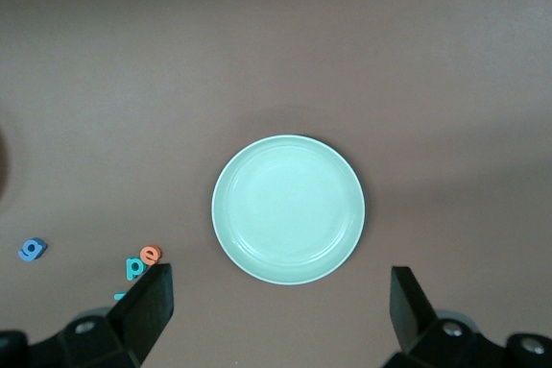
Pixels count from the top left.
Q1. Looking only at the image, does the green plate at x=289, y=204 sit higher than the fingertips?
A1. yes

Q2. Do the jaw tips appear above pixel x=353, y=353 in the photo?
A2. yes

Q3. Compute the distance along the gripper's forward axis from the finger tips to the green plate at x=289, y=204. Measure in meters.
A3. approx. 0.332 meters

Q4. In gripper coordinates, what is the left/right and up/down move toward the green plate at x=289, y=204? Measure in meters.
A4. left by 0.013 meters; down by 0.067 meters

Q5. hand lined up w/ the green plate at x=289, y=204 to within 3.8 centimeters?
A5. no

